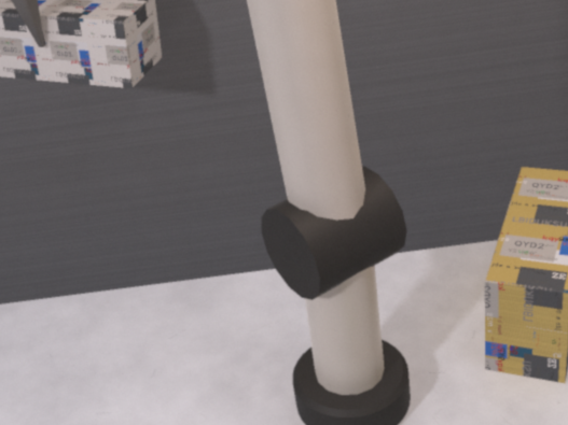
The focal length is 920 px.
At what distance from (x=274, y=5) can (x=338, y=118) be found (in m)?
0.08

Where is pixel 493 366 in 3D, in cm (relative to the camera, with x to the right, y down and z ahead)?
(16.6, 12.2, 73.8)

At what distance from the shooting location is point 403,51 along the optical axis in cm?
107.4

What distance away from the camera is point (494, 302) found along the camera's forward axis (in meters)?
0.70

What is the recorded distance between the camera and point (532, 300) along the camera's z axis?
686mm

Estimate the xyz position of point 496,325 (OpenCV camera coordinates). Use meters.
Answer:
(0.163, 0.087, 0.712)

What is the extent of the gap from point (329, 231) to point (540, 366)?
0.23m

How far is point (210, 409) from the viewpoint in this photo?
74.5cm

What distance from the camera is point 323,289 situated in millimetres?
611

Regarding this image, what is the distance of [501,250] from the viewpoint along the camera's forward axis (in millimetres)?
719

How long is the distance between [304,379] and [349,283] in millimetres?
115

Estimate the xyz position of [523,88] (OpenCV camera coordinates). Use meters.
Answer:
(0.286, -0.148, 1.110)

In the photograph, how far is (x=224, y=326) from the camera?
82.6 cm

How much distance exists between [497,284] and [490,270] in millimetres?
15

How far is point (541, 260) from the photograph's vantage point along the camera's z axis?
2.304 feet

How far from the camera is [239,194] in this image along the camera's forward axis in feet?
3.85

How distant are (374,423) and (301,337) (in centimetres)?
13.6

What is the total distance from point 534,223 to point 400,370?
0.16 meters
